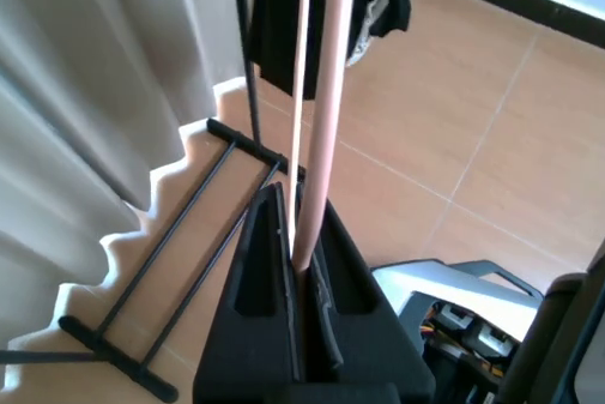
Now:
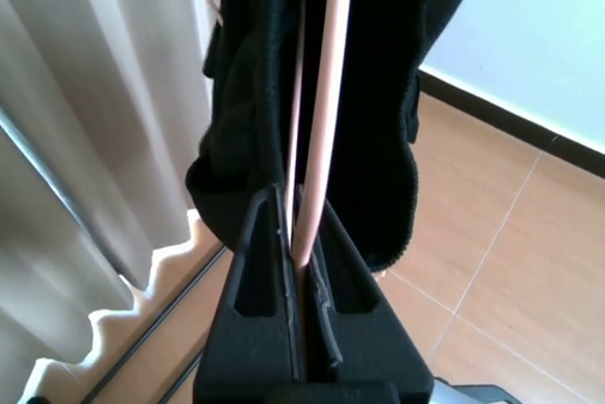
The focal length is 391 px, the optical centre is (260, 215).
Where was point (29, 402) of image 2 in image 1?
[60, 321]
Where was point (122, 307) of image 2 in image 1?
[130, 229]
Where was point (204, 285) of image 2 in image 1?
[206, 200]
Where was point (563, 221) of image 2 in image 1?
[559, 99]
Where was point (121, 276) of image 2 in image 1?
[125, 201]
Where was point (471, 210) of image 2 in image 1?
[466, 97]
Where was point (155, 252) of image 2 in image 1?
[152, 173]
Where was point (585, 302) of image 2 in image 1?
[575, 178]
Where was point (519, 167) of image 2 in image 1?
[516, 46]
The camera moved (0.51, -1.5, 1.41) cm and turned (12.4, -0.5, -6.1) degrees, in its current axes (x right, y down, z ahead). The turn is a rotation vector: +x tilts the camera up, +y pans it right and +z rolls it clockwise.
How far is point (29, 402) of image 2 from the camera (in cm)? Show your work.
In image 1: (60, 321)
Lens distortion: small
Without the rotation = (60, 321) rotated by (-12.4, 0.5, 6.1) degrees = (33, 394)
Parallax in y = 394 - 402 = -8 px, too small to triangulate
Depth by eye ≈ 100.0 cm
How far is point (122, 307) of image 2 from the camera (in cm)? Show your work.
In image 1: (130, 229)
Lens distortion: small
Without the rotation = (130, 229) rotated by (-12.4, 0.5, 6.1) degrees = (125, 301)
Parallax in y = 301 - 307 = -6 px, too small to triangulate
Depth by eye ≈ 111.5 cm
